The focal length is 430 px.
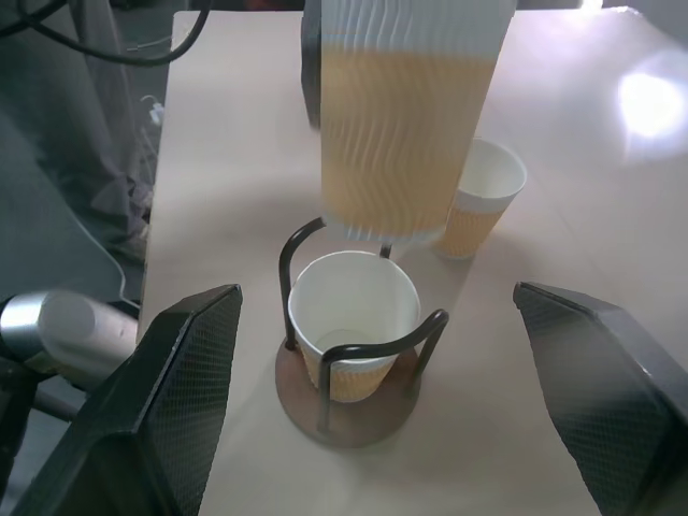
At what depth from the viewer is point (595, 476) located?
0.236 ft

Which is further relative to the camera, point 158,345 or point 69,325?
point 69,325

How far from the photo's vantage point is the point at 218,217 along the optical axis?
1.260 feet

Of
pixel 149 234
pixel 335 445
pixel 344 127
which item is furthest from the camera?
pixel 149 234

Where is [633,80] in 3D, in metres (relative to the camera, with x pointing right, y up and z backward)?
(0.416, 0.251, -0.590)

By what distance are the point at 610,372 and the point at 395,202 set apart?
102 millimetres

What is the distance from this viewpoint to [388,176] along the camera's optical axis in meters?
0.153

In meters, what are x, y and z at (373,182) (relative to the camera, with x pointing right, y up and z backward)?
(0.013, 0.028, -0.156)

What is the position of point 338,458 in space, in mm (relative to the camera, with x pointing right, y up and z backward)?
(0, -127, -266)

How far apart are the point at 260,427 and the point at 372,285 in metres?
0.118

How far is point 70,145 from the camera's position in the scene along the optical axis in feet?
2.950

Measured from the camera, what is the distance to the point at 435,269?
36.2 centimetres

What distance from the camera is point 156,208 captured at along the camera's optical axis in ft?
1.265

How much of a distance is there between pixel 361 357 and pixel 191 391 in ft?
0.391

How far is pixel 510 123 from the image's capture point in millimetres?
507

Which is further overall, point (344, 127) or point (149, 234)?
point (149, 234)

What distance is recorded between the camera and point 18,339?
40.0cm

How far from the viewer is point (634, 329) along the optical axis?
71 millimetres

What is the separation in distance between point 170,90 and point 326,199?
0.415 m

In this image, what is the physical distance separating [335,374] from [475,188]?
21.6 centimetres

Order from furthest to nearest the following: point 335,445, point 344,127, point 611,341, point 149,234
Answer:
point 149,234
point 335,445
point 344,127
point 611,341

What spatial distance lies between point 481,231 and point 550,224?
0.105 m

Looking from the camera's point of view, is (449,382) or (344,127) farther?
(449,382)
